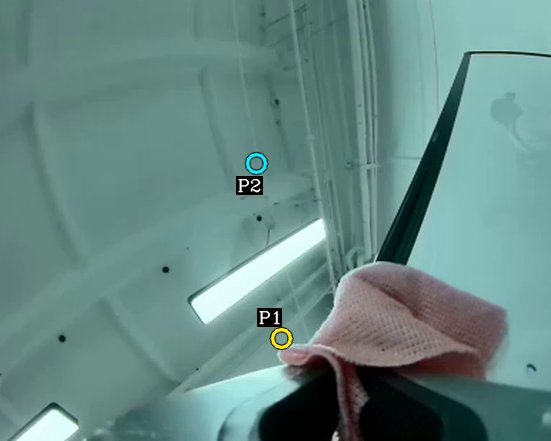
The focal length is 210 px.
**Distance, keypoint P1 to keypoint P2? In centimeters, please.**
206 centimetres

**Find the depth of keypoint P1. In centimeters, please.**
241 centimetres

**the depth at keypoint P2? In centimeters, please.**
238 centimetres

